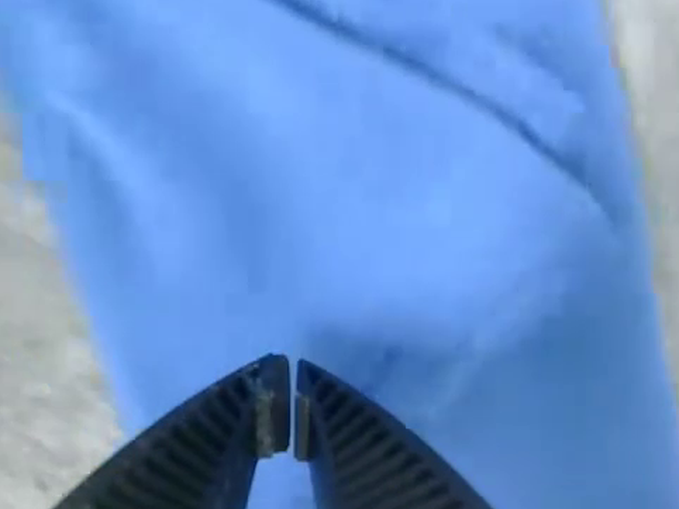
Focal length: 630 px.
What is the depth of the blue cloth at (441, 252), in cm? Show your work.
True size ≈ 12.0 cm
Edge pixels: (88, 312), (642, 219)
Size in pixels = √((642 − 88)² + (312 − 219)²) = 562 px
Depth = focal length × true size / size in pixels = 630 × 12.0 / 562 = 13.5 cm
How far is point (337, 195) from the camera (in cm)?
12.7
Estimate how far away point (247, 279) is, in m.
0.134
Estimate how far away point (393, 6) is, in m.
0.116
